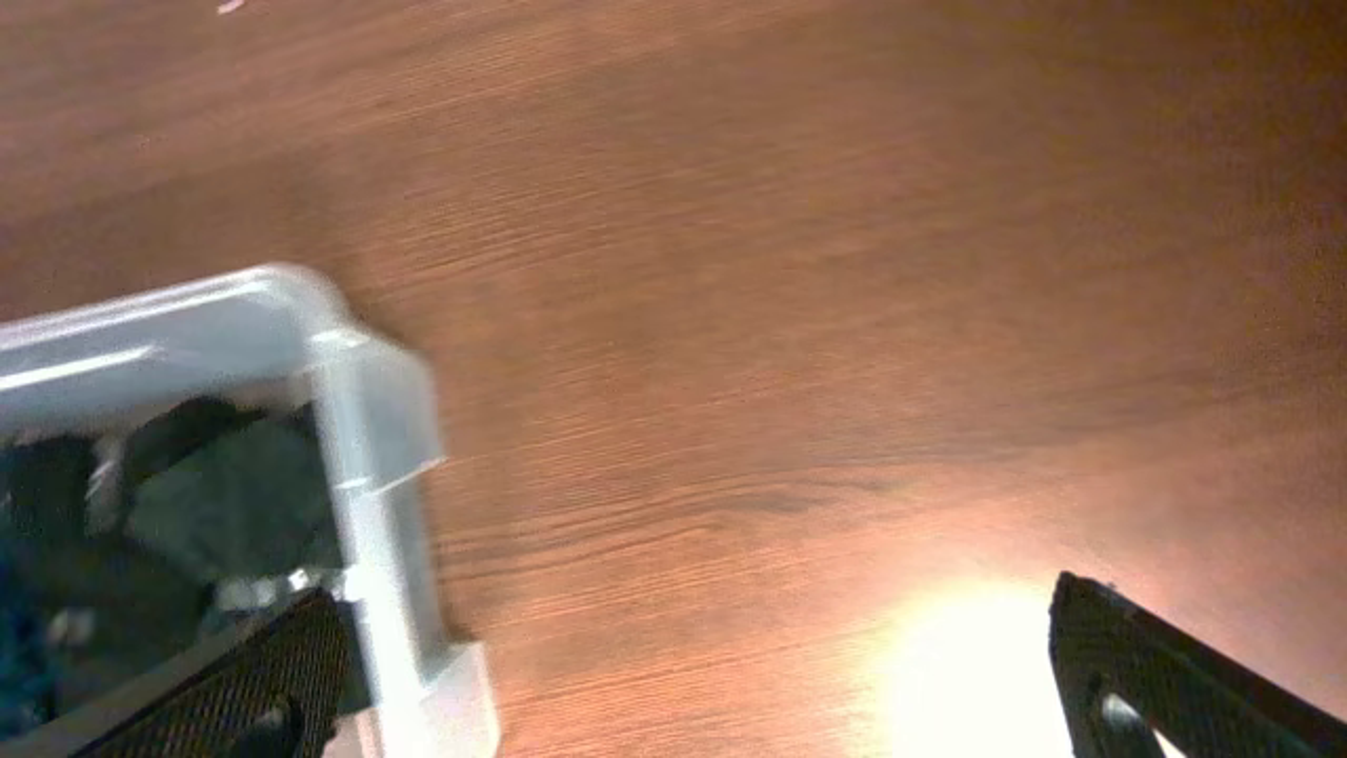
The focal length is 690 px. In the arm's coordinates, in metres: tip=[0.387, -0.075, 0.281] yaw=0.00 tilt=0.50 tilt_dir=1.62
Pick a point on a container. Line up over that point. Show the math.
Container: at (249, 327)
Where the gripper would land: (682, 476)
Gap right in the picture ≈ -0.191 m
Gap up in the picture ≈ 0.069 m
Picture right, in the arm's axes = (cos(yaw), sin(yaw)) = (cos(0.00), sin(0.00)) = (1.000, 0.000)
Picture up, in the arm's axes = (-sin(yaw), cos(yaw)) = (0.000, 1.000)
Move = gap right × picture right + gap up × picture up = -0.191 × (1.000, 0.000) + 0.069 × (0.000, 1.000) = (-0.191, 0.069) m
Target = tip + move = (0.387, -0.075) + (-0.191, 0.069) = (0.196, -0.006) m
Distance to move = √((-0.191)² + 0.069²) = 0.203 m
Lined up before the move (within 0.02 m)? 0.203 ≥ 0.02, so no
